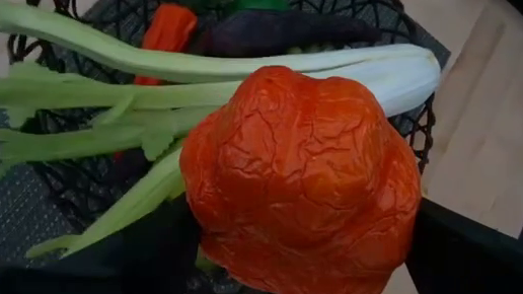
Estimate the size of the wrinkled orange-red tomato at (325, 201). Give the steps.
Actual size ≈ 6.7 cm
Opposite edges: (208, 117), (405, 258)
Size in the image = sqrt((405 - 208)^2 + (258 - 117)^2) = 242 px
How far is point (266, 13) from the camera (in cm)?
25.6
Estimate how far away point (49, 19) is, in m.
0.195
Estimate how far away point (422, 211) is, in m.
0.091
